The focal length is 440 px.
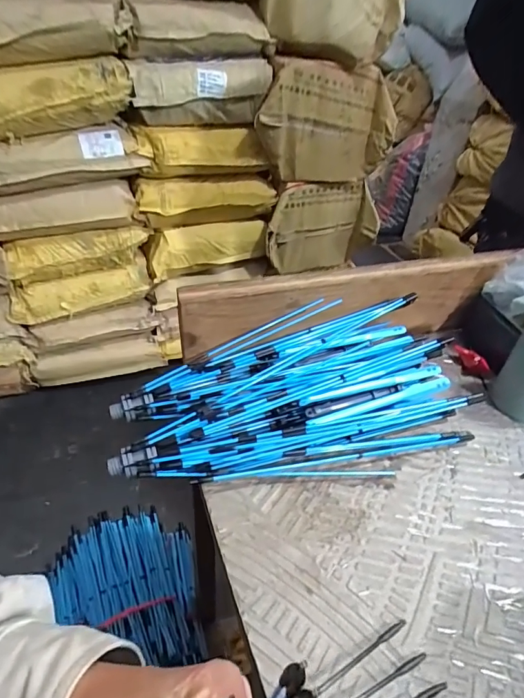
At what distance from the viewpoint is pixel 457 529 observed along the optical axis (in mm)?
345

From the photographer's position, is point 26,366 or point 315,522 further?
point 26,366

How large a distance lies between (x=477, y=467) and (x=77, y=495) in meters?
1.081

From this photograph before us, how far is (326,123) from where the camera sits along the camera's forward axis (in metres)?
1.235

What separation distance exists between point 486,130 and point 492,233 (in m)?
1.497

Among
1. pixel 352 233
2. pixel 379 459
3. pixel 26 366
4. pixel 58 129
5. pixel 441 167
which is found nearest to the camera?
pixel 379 459

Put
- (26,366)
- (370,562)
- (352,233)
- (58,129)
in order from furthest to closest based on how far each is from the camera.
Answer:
1. (352,233)
2. (26,366)
3. (58,129)
4. (370,562)

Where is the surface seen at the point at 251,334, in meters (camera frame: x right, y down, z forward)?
(-0.010, -0.014, 0.430)

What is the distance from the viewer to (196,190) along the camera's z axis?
50.79 inches

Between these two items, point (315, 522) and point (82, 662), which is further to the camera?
point (315, 522)

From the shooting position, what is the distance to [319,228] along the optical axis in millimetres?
1460

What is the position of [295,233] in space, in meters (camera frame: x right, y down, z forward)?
(0.108, -0.375, 1.426)

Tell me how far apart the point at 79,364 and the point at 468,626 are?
1.342 metres

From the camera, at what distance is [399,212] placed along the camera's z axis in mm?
2388

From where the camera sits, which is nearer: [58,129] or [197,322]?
[197,322]

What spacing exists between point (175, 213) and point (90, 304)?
377mm

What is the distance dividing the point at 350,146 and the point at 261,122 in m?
0.298

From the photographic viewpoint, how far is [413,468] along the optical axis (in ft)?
1.274

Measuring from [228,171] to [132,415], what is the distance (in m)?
1.069

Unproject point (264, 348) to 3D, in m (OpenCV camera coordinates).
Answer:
(0.003, -0.001, 0.420)

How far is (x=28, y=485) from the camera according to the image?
3.935 ft

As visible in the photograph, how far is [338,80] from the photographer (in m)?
1.225

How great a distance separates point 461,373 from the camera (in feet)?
1.637
